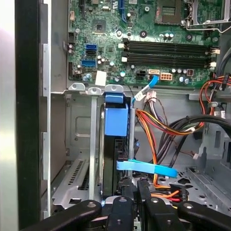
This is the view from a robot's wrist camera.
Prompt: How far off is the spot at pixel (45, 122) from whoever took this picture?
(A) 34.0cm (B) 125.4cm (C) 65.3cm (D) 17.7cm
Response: D

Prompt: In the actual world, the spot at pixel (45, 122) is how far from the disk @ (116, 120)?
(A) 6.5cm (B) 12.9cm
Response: A

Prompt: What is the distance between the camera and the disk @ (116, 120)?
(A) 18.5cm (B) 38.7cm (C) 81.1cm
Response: A

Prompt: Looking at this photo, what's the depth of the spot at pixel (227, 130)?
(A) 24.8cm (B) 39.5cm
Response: A

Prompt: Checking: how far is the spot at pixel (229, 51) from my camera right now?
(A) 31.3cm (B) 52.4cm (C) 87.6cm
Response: A

